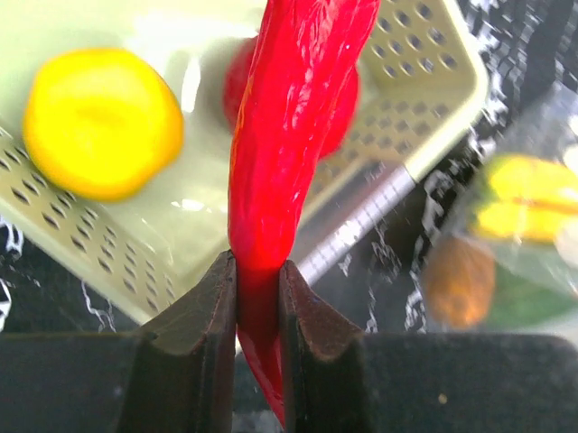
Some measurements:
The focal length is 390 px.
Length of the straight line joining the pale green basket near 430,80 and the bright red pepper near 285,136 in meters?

0.155 metres.

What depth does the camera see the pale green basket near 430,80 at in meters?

0.231 metres.

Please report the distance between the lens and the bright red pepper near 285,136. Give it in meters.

0.111 metres.

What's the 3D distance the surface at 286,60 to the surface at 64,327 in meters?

0.223 metres.

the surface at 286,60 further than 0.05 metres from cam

Yep.

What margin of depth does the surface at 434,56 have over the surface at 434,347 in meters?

0.182 metres.

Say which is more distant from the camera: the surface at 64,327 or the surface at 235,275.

The surface at 64,327.

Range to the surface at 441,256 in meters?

0.271 metres.

